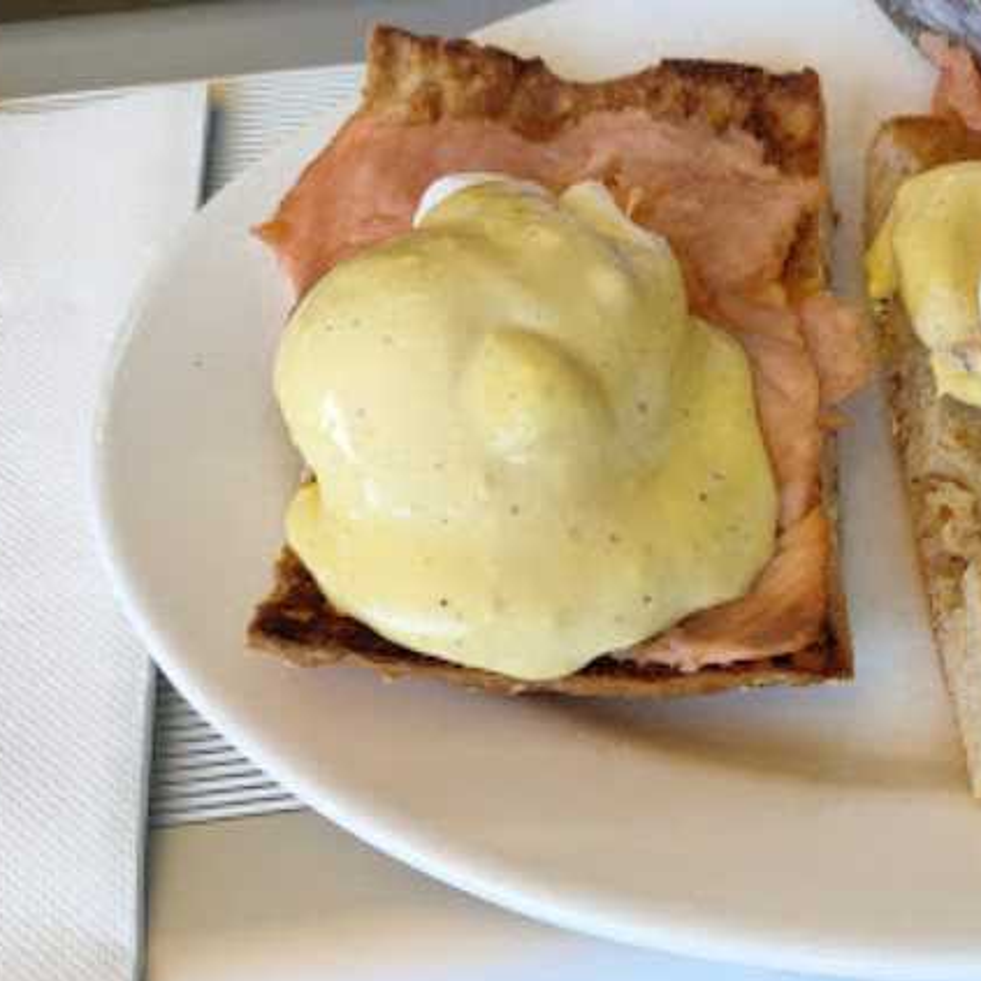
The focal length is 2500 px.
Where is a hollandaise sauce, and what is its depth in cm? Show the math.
Position in the image: (522, 434)
Edges: (328, 277), (722, 601)
Span in pixels = sqrt((722 - 328)^2 + (601 - 277)^2) = 510 px
Actual span: about 8.2 cm
Depth = focal length * actual span / span in pixels = 2500 * 8.2 / 510 = 40.2 cm
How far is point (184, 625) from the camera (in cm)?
40.8
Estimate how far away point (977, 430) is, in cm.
44.9
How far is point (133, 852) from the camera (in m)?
0.405
